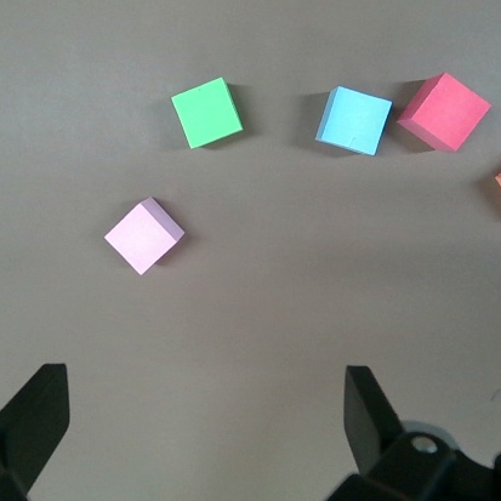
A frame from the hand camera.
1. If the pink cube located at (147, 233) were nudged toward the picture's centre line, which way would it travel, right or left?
right
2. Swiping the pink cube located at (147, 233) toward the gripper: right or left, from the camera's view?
right
